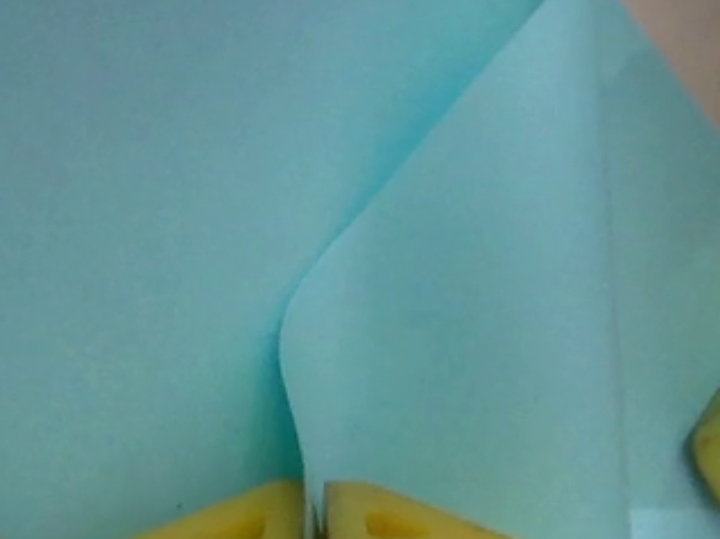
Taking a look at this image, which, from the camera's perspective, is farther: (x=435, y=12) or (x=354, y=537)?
(x=435, y=12)

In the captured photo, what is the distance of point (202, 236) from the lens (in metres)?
0.09

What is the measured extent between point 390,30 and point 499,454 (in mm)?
51

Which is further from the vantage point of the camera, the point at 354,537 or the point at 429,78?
the point at 429,78

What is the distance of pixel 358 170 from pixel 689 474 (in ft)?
0.21

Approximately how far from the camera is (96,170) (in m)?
0.09

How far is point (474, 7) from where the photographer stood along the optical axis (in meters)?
0.11

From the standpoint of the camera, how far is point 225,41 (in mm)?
95

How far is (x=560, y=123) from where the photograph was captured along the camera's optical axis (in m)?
0.11

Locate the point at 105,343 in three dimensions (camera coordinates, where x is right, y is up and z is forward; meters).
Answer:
(-0.026, -0.007, 0.089)

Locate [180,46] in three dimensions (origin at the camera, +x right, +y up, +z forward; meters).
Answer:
(-0.019, 0.024, 0.092)

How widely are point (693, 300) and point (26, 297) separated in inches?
3.54

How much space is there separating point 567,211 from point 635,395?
0.03 m

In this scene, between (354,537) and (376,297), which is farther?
(376,297)

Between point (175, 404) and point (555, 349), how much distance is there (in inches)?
1.80

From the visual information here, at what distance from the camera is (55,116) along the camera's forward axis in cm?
8.6

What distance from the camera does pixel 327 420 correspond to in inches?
3.80

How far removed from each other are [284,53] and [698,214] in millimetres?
66

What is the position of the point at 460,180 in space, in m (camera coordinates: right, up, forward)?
(0.012, 0.011, 0.106)

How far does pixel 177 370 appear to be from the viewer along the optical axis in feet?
0.30

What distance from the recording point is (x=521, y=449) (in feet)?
0.35
